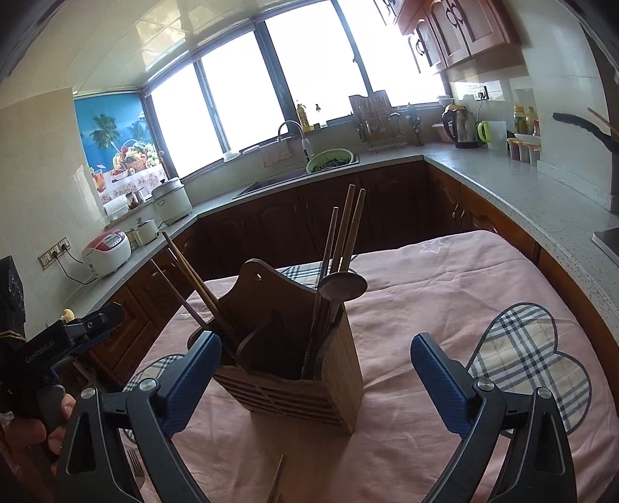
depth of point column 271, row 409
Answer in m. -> 0.22m
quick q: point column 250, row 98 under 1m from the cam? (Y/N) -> N
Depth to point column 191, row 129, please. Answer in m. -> 1.93m
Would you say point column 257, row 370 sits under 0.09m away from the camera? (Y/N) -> N
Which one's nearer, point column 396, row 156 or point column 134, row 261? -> point column 134, row 261
